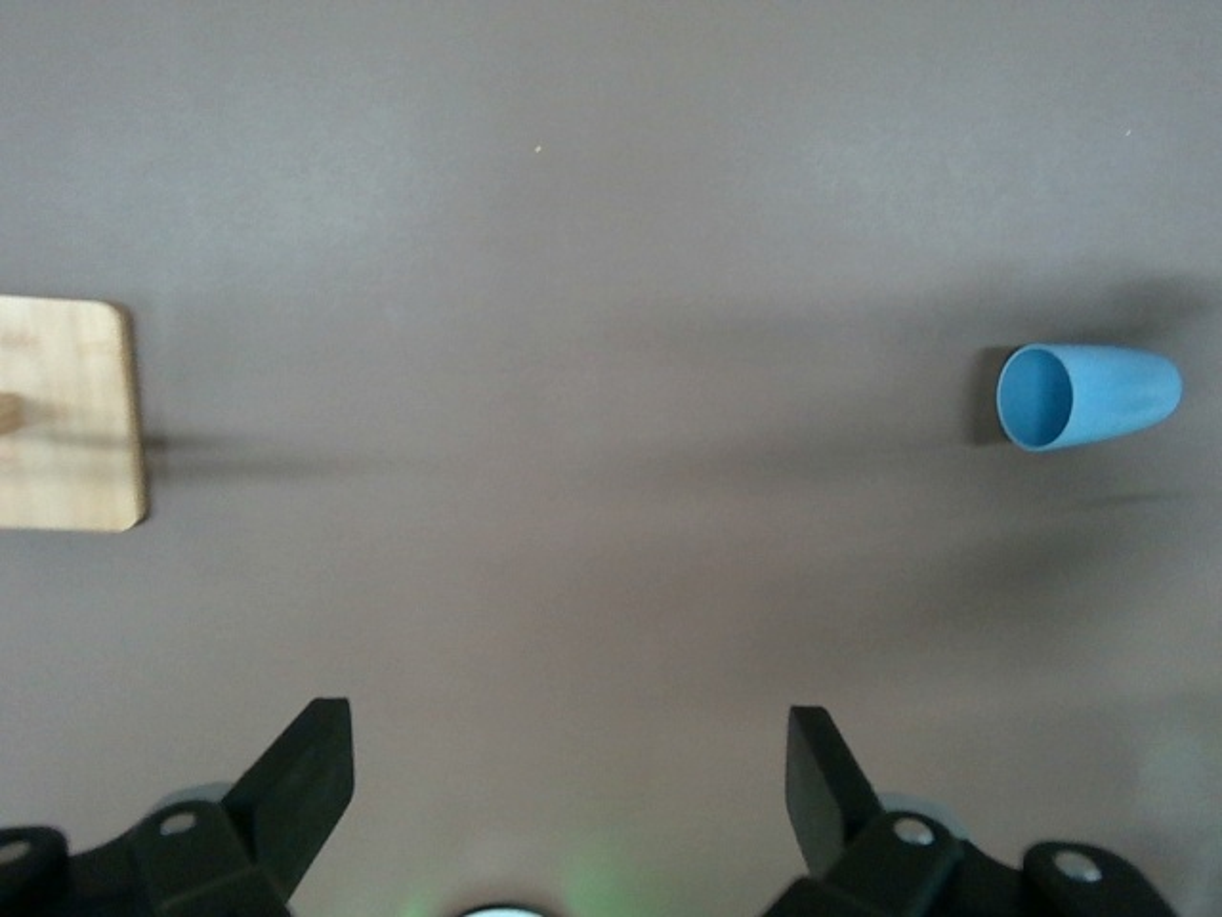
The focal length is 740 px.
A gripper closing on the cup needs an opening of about 6.9 cm.
